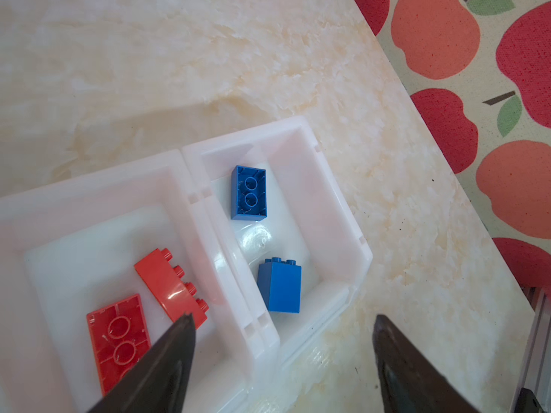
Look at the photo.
[request] Seen from the wrist camera, if the arm fetches the long red brick at (x=172, y=284) and brings it back to the gripper's starting point, is the trip back a move to the left?
[reply] no
[request] If a push sent the long red brick at (x=172, y=284) sliding toward the tall blue block at (x=280, y=285), which direction would it head from the camera's viewpoint, right or left?
[reply] right
